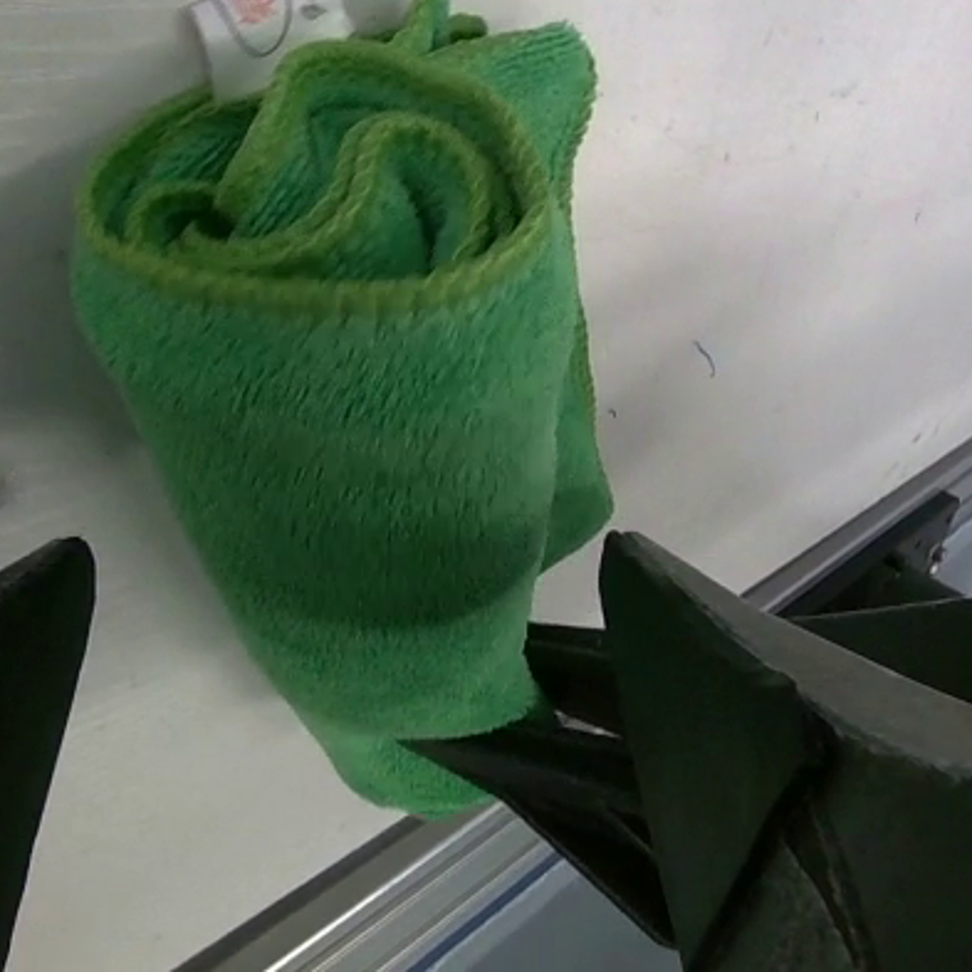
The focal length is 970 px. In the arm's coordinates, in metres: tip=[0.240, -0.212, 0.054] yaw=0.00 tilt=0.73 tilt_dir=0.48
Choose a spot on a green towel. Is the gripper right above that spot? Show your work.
Green towel: pixel (327, 278)
Where the gripper would land: (348, 545)
Offset right in the picture ≈ -0.006 m
Offset up in the picture ≈ 0.047 m
Picture right, in the arm's axes = (cos(yaw), sin(yaw)) = (cos(0.00), sin(0.00)) = (1.000, 0.000)
Picture up, in the arm's axes = (-sin(yaw), cos(yaw)) = (0.000, 1.000)
Move = offset right × picture right + offset up × picture up = -0.006 × (1.000, 0.000) + 0.047 × (0.000, 1.000) = (-0.006, 0.047) m
Target = tip + move = (0.240, -0.212) + (-0.006, 0.047) = (0.234, -0.165) m
Length of the move = √((-0.006)² + 0.047²) = 0.047 m
Lined up (within 0.02 m)? 0.047 ≥ 0.02, so no
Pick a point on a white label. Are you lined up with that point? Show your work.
White label: pixel (283, 8)
Where the gripper would land: (348, 545)
Offset right in the picture ≈ 0.021 m (as if seen from straight overhead; perspective puts the point's pixel left of the landing spot)
Offset up in the picture ≈ 0.070 m
Picture right, in the arm's axes = (cos(yaw), sin(yaw)) = (cos(0.00), sin(0.00)) = (1.000, 0.000)
Picture up, in the arm's axes = (-sin(yaw), cos(yaw)) = (0.000, 1.000)
Move = offset right × picture right + offset up × picture up = 0.021 × (1.000, 0.000) + 0.070 × (0.000, 1.000) = (0.021, 0.070) m
Target = tip + move = (0.240, -0.212) + (0.021, 0.070) = (0.261, -0.142) m
Length of the move = √(0.021² + 0.070²) = 0.073 m
Lined up (within 0.02 m)? 0.073 ≥ 0.02, so no
